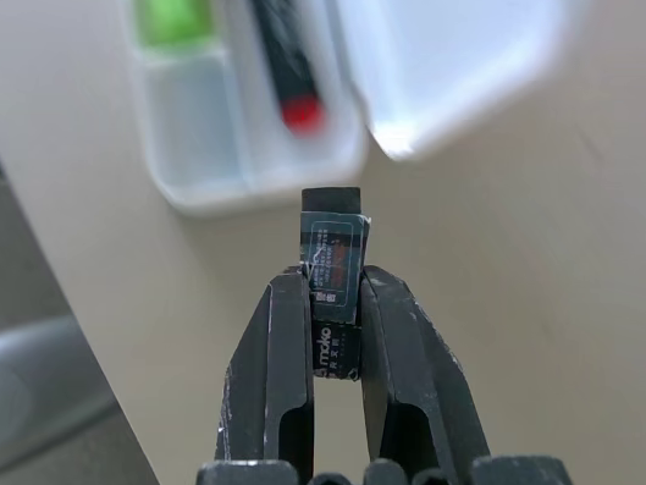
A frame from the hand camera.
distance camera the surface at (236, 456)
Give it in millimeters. 70 mm
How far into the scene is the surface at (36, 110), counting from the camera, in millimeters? 210 mm
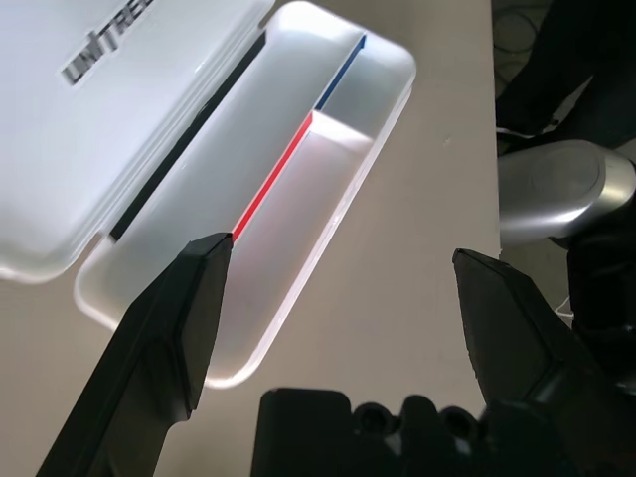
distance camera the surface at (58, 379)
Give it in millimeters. 168 mm
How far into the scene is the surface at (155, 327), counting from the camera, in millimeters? 78 mm
